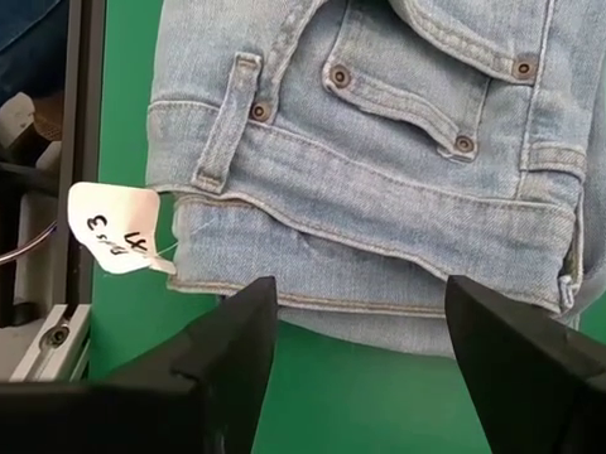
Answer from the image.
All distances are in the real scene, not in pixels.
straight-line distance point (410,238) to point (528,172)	56 millimetres
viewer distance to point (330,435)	204 millimetres
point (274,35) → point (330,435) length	188 millimetres
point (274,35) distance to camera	169 millimetres
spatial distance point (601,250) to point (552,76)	78 millimetres
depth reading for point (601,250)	167 millimetres
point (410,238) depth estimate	164 millimetres
